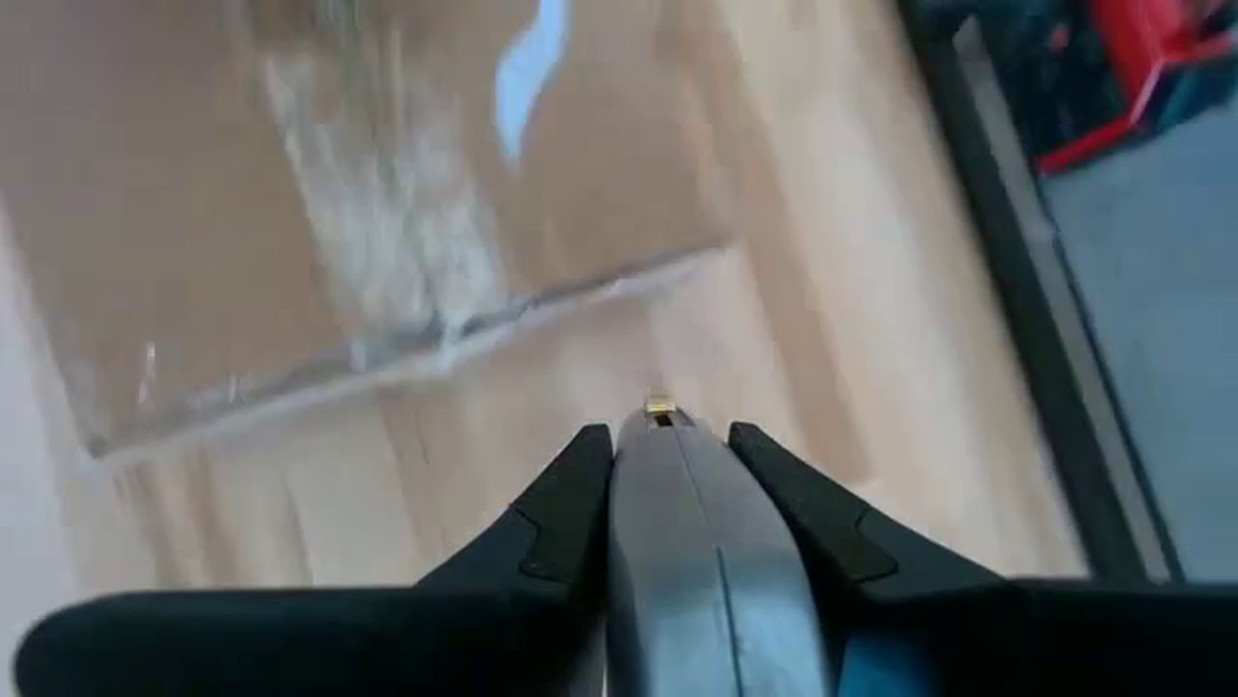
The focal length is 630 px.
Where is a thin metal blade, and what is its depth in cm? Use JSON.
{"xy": [668, 545], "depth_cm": 6.5}
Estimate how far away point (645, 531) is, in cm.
6.8
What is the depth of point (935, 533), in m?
0.318
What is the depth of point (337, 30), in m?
0.303
